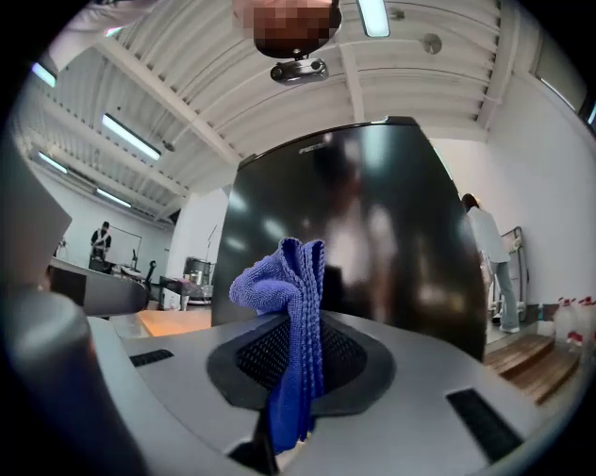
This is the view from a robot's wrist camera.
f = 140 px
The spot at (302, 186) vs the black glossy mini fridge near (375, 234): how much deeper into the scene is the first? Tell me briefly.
Something like 5.2 centimetres.
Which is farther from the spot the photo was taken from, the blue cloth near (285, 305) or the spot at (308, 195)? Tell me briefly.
The spot at (308, 195), I'd say.
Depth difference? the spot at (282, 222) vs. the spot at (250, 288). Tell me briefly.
Looks like 9.5 centimetres.
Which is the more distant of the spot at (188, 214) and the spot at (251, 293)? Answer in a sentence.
It's the spot at (188, 214).
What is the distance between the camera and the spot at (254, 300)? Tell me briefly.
9.7 centimetres.
